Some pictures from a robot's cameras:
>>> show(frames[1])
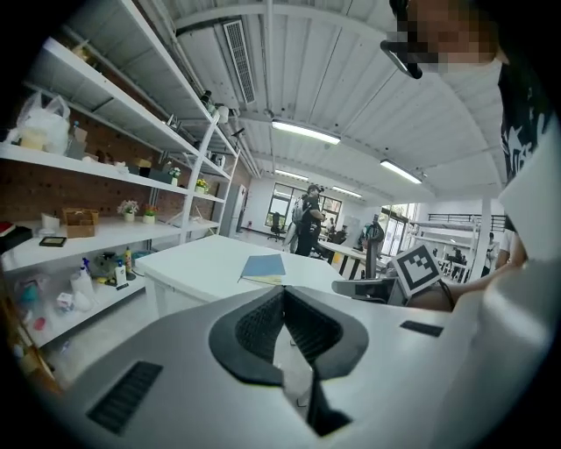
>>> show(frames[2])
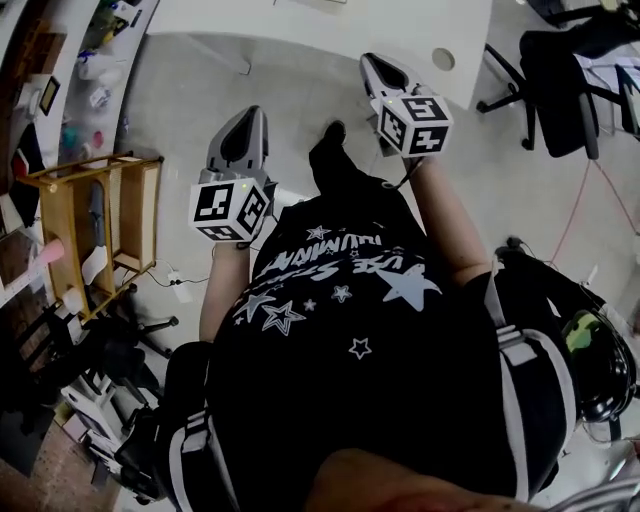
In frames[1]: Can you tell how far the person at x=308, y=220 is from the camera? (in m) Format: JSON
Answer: {"answer_m": 2.06}
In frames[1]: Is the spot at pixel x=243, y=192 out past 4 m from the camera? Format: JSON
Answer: {"answer": false}
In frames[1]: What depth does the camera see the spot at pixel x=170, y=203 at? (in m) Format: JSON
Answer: {"answer_m": 1.66}
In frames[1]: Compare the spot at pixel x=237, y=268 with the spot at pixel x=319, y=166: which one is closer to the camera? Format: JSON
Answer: {"answer": "spot at pixel x=237, y=268"}
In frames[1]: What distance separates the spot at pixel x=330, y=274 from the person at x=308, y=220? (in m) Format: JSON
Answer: {"answer_m": 1.47}
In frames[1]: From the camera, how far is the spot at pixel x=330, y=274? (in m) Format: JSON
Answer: {"answer_m": 0.64}
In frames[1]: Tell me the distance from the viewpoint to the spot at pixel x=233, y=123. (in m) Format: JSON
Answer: {"answer_m": 2.20}
